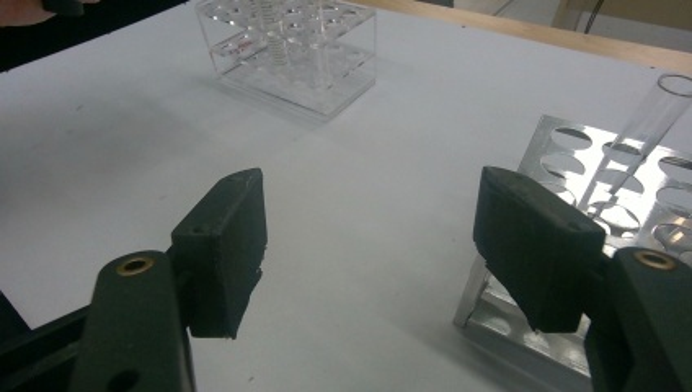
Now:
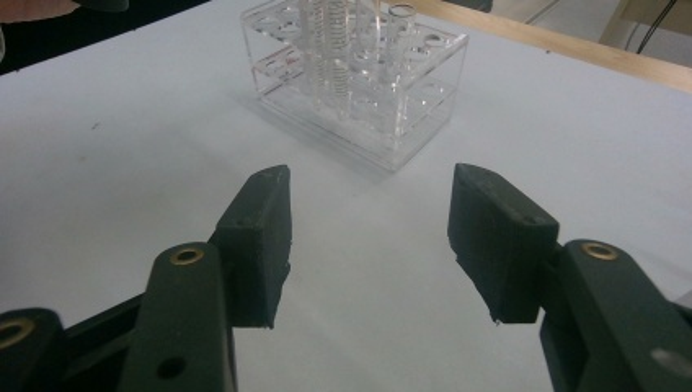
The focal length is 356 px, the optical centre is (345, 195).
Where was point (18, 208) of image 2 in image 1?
[20, 169]
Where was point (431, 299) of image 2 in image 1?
[349, 202]
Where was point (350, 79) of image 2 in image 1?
[286, 49]
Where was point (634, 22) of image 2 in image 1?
[577, 10]
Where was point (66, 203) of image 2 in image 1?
[59, 163]
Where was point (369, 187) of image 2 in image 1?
[307, 133]
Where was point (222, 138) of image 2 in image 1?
[188, 108]
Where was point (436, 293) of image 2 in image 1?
[353, 198]
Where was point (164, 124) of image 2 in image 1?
[138, 103]
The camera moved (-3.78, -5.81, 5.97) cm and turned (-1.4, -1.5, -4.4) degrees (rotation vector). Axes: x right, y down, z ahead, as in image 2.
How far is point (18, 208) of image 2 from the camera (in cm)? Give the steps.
In image 1: (20, 169)
Lens distortion: small
With the camera's turn undone = (20, 169) rotated by (1.4, 1.5, 4.4) degrees = (39, 137)
Disparity in y = 137 - 208 = -71 px
Pixels from centre = 137 - 195 = -58 px
Depth = (focal length * move down - pixels from centre * move ahead) / disparity = (356 * (-5.81) - (-58) * 5.97) / (-71) = (-2068.36 - (-346.26)) / (-71) = -1722.1 / (-71) = 24.3 cm
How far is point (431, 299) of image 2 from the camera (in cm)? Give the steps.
In image 1: (349, 202)
Lens distortion: small
With the camera's turn undone = (349, 202) rotated by (1.4, 1.5, 4.4) degrees = (358, 194)
Disparity in y = 194 - 299 = -105 px
Pixels from centre = 194 - 195 = -1 px
Depth = (focal length * move down - pixels from centre * move ahead) / disparity = (356 * (-5.81) - (-1) * 5.97) / (-105) = (-2068.36 - (-5.97)) / (-105) = -2062.39 / (-105) = 19.6 cm
